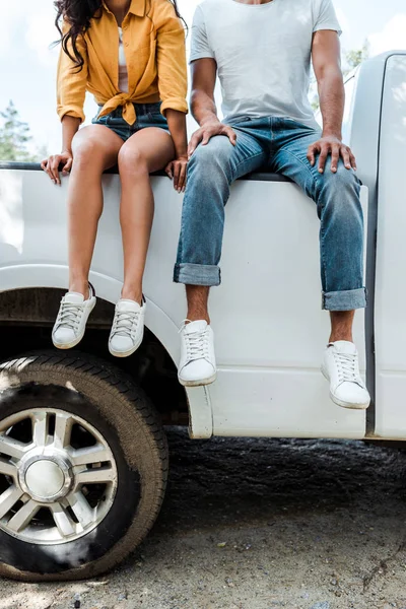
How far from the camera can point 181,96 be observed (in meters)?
2.63

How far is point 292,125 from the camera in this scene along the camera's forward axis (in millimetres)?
2705

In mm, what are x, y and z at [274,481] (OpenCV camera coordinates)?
(402, 995, 3443)

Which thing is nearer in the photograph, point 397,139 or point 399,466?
point 397,139

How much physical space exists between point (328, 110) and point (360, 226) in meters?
0.62

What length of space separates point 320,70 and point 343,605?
7.19ft

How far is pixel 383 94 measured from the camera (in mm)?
2430

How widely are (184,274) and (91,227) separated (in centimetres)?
39

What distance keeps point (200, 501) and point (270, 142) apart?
6.01 feet

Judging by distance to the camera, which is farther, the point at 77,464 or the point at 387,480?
the point at 387,480

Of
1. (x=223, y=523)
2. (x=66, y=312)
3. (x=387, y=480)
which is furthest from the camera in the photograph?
(x=387, y=480)

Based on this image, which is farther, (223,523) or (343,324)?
(223,523)

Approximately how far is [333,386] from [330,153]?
0.90 m

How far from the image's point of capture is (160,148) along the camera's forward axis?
247 centimetres

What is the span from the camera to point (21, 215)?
2.34 m

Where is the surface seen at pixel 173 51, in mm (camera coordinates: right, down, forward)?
(-130, -1101, 2664)

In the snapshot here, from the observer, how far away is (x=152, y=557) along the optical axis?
2641 mm

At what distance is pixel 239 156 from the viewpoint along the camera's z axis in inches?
94.9

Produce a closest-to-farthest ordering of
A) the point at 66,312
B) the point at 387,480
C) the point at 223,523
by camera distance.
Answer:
1. the point at 66,312
2. the point at 223,523
3. the point at 387,480

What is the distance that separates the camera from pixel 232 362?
2.34m

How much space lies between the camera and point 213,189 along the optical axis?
88.3 inches

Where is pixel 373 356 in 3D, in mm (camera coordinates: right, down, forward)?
(653, 201, 2355)

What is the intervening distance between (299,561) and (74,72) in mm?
2325
